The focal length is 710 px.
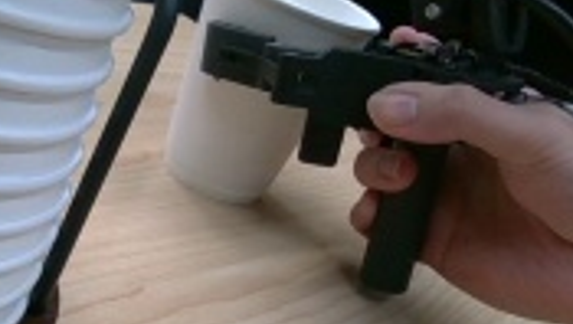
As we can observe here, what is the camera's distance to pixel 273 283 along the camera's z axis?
0.330 meters

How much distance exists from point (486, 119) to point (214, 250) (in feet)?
0.432

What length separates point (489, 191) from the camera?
32.3 cm

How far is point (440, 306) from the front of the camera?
15.26 inches

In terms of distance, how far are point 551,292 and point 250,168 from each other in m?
0.152

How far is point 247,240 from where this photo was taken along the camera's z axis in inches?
13.97

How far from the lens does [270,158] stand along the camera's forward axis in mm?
375

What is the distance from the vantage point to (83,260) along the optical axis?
10.94 inches

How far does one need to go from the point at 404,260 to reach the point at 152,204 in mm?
122

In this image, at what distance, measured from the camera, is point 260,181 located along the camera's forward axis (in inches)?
15.04

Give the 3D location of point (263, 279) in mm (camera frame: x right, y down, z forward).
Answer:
(-11, 55, 328)

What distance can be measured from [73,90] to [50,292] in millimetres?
85

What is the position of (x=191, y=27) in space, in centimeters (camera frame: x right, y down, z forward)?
(-9.3, -12.7, 69.0)

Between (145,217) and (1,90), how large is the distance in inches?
7.09

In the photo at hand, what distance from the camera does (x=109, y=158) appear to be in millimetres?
204

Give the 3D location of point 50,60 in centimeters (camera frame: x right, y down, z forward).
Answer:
(-5.4, -2.3, 16.0)

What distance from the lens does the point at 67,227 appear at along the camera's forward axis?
21.0 centimetres
